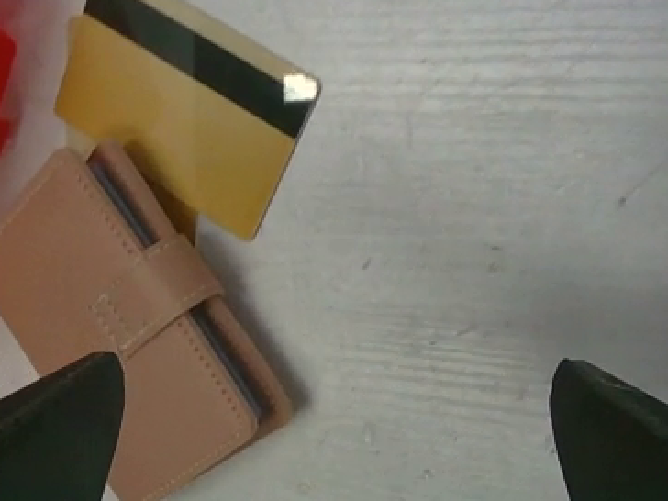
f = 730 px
Along the image's horizontal axis, which side of the jaws does the gold credit card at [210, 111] fall on?
left
left or right: which way should the card holder at [66, 270] move to be centred horizontally in the shot?
right
In the image, going from the card holder at [66, 270] to the gold credit card, is the direction up or down?
up
Would the fingertips undershoot the card holder at [66, 270] if the gripper advanced 4 in? Write 1 for yes and 0 for no.
0
